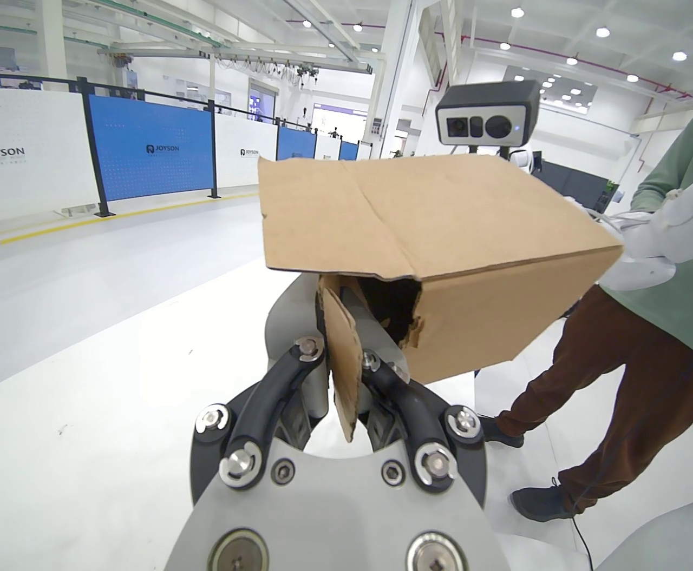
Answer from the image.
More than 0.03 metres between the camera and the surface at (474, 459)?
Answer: Yes
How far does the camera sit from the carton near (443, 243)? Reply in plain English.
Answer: It's roughly 0.09 metres from the lens.
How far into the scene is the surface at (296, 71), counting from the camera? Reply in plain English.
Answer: Close to 5.54 metres.
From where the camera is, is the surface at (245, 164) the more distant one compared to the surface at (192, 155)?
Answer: Yes
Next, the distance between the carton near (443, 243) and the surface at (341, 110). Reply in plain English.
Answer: About 7.05 metres, straight-line.
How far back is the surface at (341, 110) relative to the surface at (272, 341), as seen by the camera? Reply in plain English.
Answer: It's 5.71 metres farther away.
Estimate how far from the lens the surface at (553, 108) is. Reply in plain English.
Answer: Maybe 4.89 metres.
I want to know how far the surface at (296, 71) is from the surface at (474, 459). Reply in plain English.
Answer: About 7.41 metres, straight-line.
